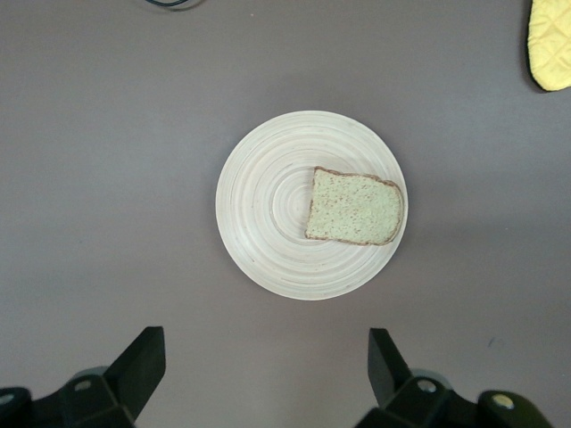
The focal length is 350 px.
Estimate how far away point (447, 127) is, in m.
0.552
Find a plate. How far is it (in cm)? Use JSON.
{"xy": [266, 176], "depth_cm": 56.2}
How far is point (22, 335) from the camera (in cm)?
65.2
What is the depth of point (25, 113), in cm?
58.8
